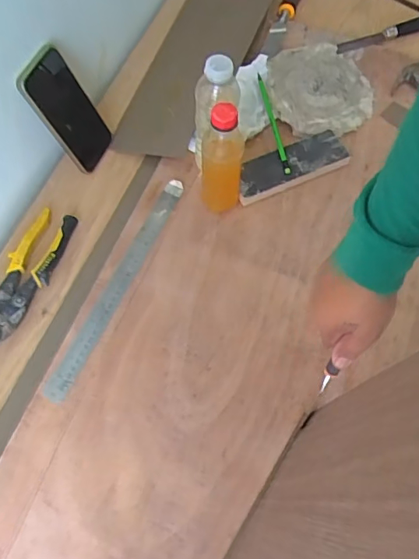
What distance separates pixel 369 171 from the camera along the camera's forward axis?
2.453 feet

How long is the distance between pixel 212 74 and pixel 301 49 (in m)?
0.34

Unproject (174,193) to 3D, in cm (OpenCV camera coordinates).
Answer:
(-5.2, -12.5, 72.0)

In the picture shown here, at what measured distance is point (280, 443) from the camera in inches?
23.06

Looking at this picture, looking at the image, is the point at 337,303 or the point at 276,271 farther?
the point at 276,271

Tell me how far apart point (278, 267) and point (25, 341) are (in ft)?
1.14

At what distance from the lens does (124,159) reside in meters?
0.75

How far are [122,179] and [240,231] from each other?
0.655 feet

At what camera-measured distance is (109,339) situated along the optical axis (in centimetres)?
62.8

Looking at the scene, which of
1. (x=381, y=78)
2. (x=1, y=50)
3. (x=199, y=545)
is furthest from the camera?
(x=1, y=50)

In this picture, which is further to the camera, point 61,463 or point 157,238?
point 157,238

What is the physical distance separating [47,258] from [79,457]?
0.844 feet

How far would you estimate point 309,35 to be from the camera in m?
0.87

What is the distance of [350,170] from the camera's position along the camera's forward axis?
0.74 meters

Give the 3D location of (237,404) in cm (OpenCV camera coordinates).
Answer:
(3.3, 14.9, 59.8)

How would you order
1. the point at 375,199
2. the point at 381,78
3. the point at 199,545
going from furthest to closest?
the point at 381,78, the point at 199,545, the point at 375,199

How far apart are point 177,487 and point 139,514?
0.160ft

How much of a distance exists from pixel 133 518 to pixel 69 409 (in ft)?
0.47

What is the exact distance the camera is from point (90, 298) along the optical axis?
651mm

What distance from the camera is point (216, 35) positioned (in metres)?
0.98

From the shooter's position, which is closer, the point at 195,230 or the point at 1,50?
the point at 195,230

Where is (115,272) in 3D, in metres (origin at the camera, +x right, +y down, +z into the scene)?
(-0.126, -0.009, 0.667)

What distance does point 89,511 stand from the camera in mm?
547
